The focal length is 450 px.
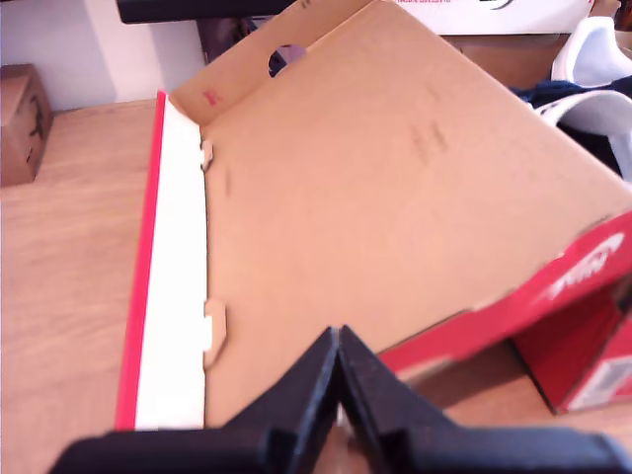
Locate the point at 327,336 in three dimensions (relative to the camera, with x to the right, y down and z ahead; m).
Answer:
(0.000, 0.025, 0.123)

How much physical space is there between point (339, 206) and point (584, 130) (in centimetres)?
16.6

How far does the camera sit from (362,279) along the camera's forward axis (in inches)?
7.84

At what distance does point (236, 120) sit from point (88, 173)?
13.8 cm

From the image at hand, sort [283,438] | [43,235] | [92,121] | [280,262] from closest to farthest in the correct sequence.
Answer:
1. [283,438]
2. [280,262]
3. [43,235]
4. [92,121]

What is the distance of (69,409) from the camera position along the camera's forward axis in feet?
0.731

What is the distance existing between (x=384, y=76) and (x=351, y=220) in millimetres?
119

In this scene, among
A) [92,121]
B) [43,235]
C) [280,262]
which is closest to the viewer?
[280,262]

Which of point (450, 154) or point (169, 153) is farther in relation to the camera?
point (169, 153)

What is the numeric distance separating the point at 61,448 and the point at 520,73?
491mm

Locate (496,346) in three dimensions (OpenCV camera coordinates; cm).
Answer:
(9.4, 5.6, 24.9)

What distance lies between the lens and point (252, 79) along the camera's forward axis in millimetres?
407

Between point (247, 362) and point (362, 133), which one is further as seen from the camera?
point (362, 133)

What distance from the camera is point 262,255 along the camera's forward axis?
0.255 metres

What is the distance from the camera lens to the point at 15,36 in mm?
441

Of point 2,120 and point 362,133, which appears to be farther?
point 2,120

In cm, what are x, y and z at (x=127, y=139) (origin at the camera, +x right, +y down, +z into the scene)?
(-19.6, -10.5, 44.3)

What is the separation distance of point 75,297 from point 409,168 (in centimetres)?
21.8

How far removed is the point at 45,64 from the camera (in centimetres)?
46.6

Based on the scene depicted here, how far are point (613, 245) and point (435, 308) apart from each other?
6.2 centimetres

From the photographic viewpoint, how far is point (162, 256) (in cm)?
25.6

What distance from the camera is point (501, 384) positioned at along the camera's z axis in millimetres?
231

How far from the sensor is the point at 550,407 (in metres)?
0.221
